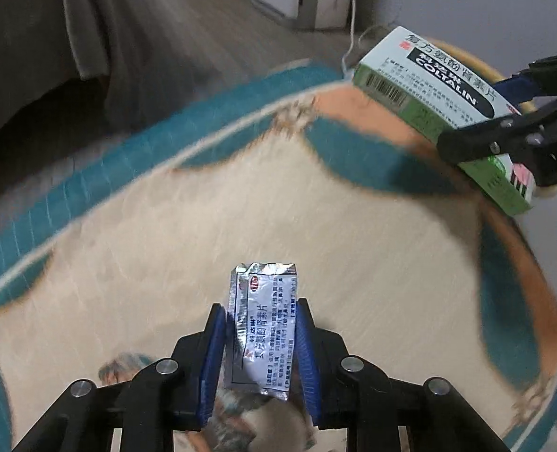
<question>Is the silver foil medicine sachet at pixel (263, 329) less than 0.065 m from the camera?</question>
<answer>No</answer>
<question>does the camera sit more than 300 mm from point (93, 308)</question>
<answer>No</answer>
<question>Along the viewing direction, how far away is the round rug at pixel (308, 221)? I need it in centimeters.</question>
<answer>~18.8 cm</answer>
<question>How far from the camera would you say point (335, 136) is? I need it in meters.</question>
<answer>~0.221 m</answer>
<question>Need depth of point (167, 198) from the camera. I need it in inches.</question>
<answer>~7.4 in</answer>
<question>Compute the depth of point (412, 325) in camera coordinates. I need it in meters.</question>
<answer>~0.158 m</answer>
